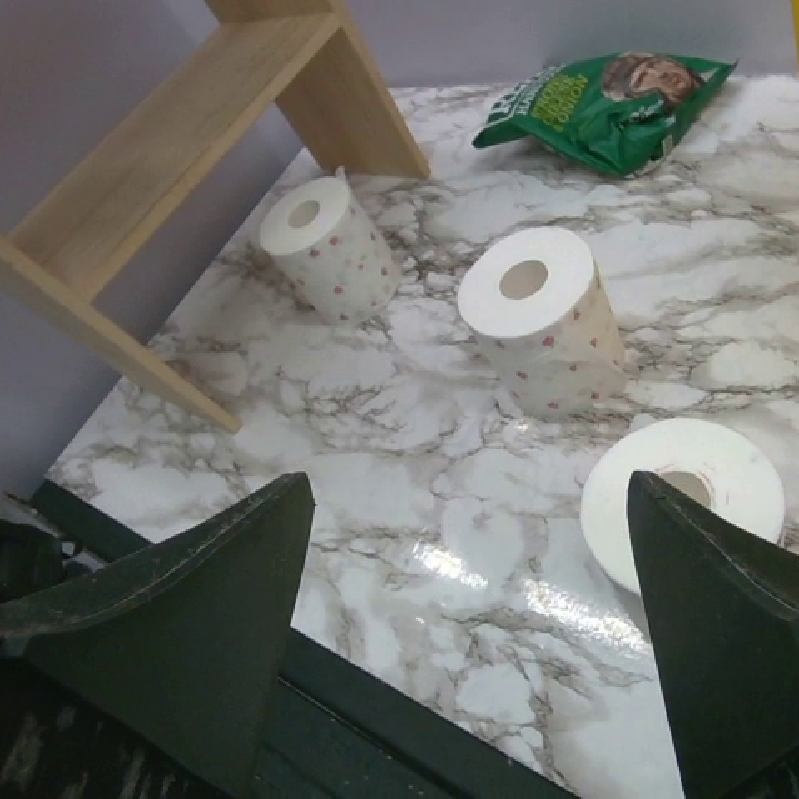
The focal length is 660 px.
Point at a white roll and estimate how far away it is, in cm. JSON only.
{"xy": [533, 303], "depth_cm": 47.6}
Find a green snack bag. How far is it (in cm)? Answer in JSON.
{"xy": [611, 112], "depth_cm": 67.5}
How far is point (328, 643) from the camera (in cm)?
51.9
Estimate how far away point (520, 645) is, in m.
0.464
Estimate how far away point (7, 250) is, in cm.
48.2
